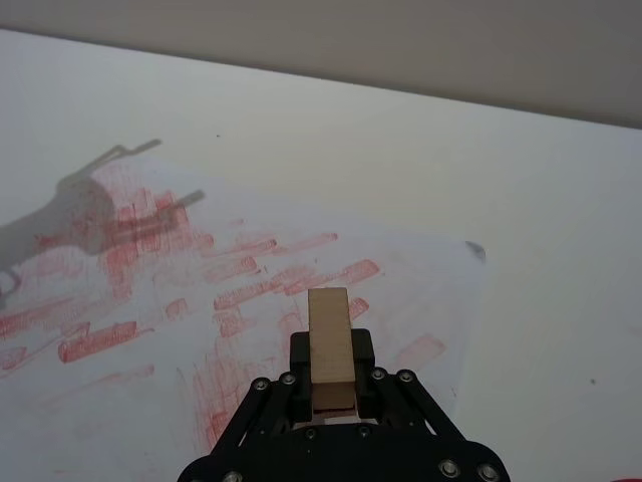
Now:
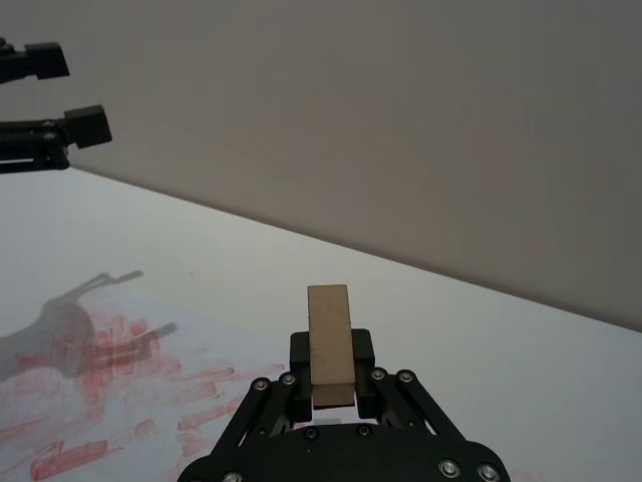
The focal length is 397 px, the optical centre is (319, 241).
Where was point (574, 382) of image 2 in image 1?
out of view
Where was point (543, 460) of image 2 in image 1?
out of view
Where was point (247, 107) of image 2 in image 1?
out of view
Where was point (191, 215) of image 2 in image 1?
[214, 75]
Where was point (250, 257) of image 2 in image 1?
[287, 116]
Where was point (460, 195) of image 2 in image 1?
out of view
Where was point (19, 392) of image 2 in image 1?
[41, 272]
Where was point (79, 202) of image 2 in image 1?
[89, 72]
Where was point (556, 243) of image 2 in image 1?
out of view
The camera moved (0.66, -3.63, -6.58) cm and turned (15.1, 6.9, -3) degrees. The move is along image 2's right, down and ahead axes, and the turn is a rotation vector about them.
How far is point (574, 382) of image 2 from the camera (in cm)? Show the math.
Match in image 1: out of view, so can't triangulate
Estimated depth ≈ 31.5 cm
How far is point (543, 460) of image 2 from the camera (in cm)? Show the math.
Match in image 1: out of view, so can't triangulate
Estimated depth ≈ 26.6 cm
